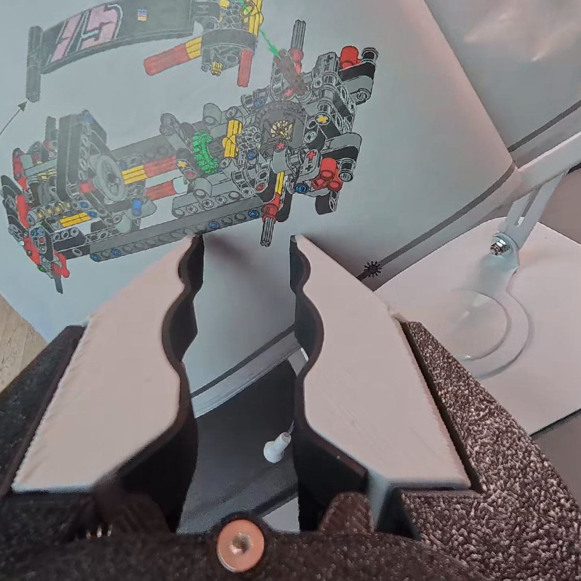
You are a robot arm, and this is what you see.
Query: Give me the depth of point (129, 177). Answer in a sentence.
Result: From the lens, point (129, 177) is about 0.142 meters away.
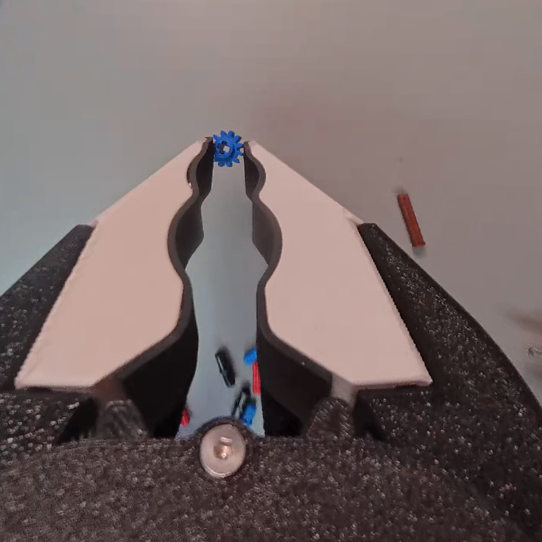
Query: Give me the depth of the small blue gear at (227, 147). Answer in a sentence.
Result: From the lens, the small blue gear at (227, 147) is about 0.142 meters away.
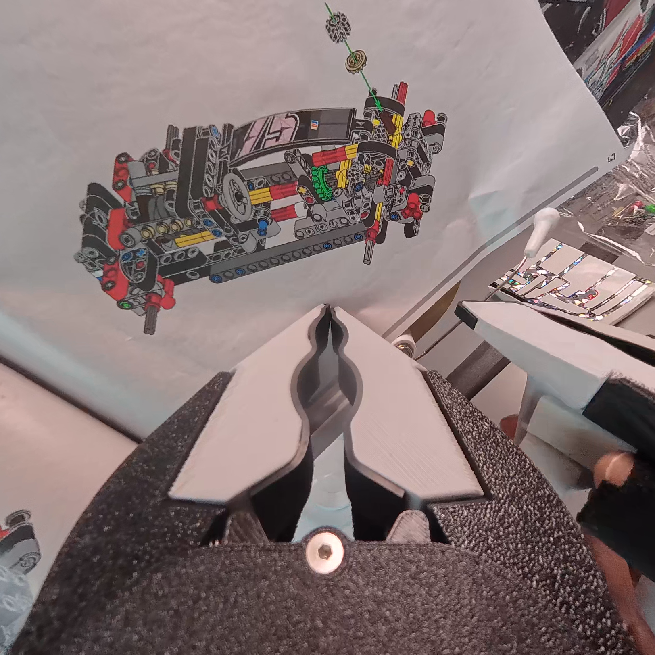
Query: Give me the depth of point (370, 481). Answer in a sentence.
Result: From the lens, point (370, 481) is about 0.068 meters away.
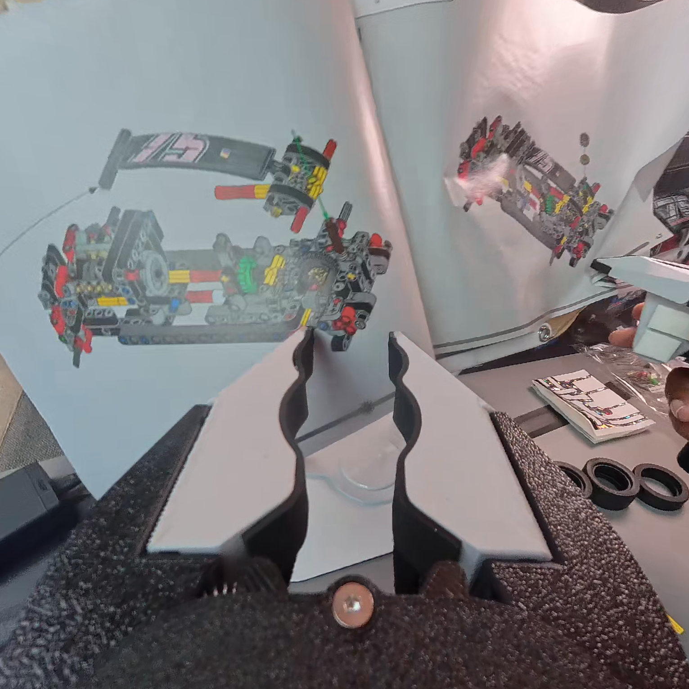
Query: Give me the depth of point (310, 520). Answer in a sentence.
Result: From the lens, point (310, 520) is about 0.303 meters away.
